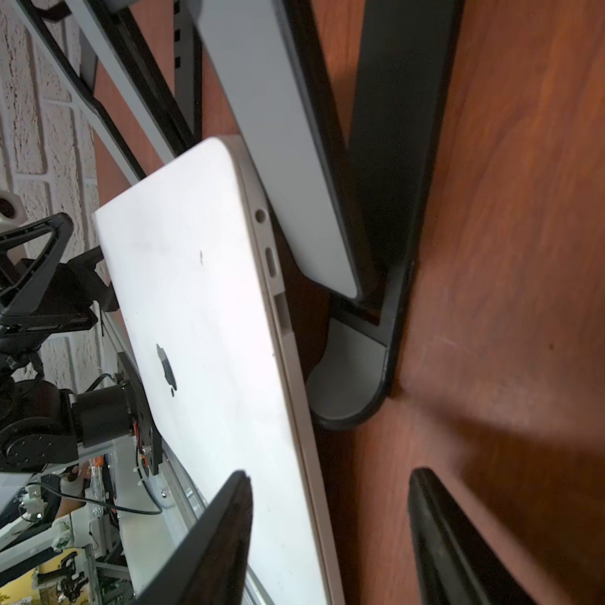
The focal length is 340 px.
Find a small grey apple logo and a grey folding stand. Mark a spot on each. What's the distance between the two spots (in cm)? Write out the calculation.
Small grey apple logo: at (167, 368), depth: about 22.5 cm
Grey folding stand: at (335, 187), depth: about 7.8 cm
Gap in the image plane: about 13.0 cm
Depth gap = 22.5 - 7.8 = 14.7 cm
Total distance = sqrt(gap in the image plane^2 + depth gap^2) = sqrt(13.0^2 + 14.7^2) = 19.6 cm
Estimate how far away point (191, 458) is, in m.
0.24
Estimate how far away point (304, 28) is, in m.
0.06
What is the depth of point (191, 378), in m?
0.19
